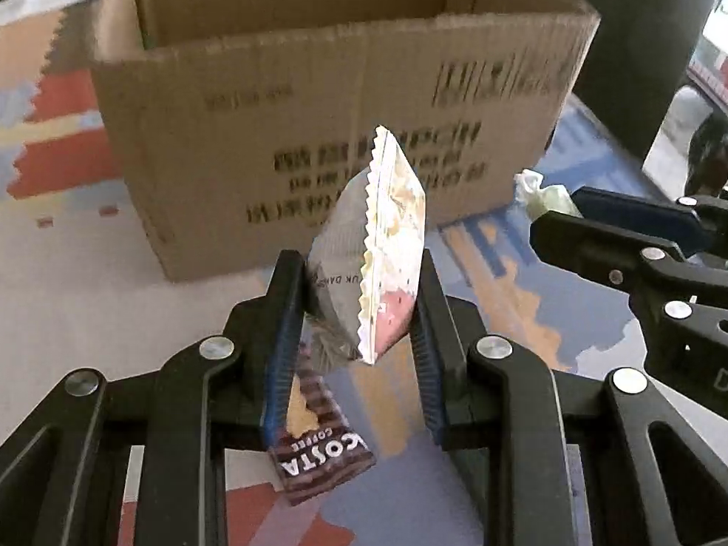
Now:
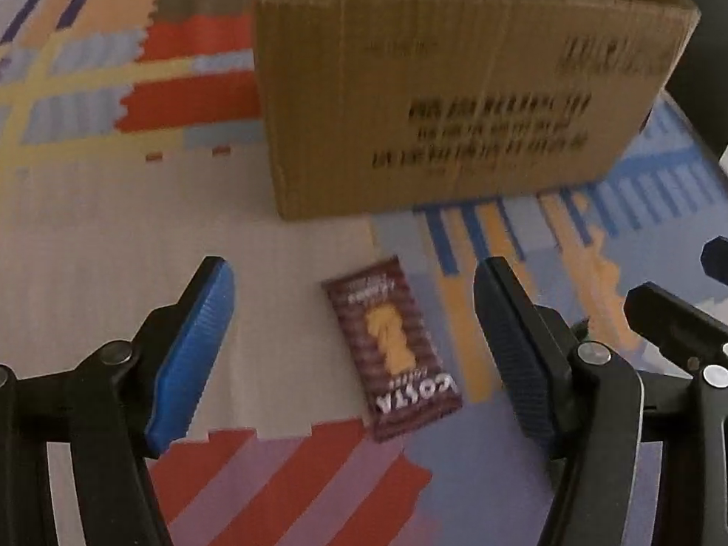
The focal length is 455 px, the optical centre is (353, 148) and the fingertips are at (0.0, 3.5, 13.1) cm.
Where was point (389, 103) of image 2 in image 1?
[250, 156]
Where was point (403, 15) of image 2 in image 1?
[246, 63]
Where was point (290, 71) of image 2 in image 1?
[138, 132]
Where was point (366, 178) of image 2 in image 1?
[244, 234]
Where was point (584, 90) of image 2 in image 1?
[472, 117]
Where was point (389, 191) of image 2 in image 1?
[272, 246]
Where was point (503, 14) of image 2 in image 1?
[361, 48]
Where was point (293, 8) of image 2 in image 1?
[127, 67]
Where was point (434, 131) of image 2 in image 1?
[307, 180]
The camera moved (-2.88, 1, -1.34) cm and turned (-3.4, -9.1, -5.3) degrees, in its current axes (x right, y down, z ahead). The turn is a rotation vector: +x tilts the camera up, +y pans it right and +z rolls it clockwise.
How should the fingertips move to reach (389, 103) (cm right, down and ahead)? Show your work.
In image 1: (250, 156)
Lens distortion: small
Without the rotation = (250, 156) rotated by (3.4, 9.1, 5.3) degrees = (325, 123)
Parallax in x = 325 − 389 = -64 px
Pixels from centre = 325 − 353 = -28 px
Depth = (focal length × move right − pixels from centre × move ahead) ÷ parallax = (455 × (-2.88) − (-28) × (-1.34)) ÷ (-64) = (-1310.4 − 37.52) ÷ (-64) = -1347.92 ÷ (-64) = 21.1 cm
Right of the camera = (x − centre x) × depth ÷ focal length = (389 − 353) × 21.1 ÷ 455 = 1.7 cm
Down from the camera = (y − centre y) × depth ÷ focal length = (103 − 148) × 21.1 ÷ 455 = -2.1 cm
Offset = (right, down, depth) − fingertips = (1.7, -2.1, 21.1) − (0.0, 3.5, 13.1) = (1.7, -5.6, 8.0) cm
Would the fingertips close on that exact spot? no
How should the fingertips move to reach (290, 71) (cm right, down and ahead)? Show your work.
In image 1: (138, 132)
Lens distortion: too large to triangulate
Depth ≈ 18.3 cm
Right of the camera = (x − centre x) × depth ÷ focal length = (290 − 353) × 18.3 ÷ 455 = -2.5 cm
Down from the camera = (y − centre y) × depth ÷ focal length = (71 − 148) × 18.3 ÷ 455 = -3.1 cm
Offset = (right, down, depth) − fingertips = (-2.5, -3.1, 18.3) − (0.0, 3.5, 13.1) = (-2.5, -6.6, 5.2) cm
Would the fingertips close on that exact spot? no
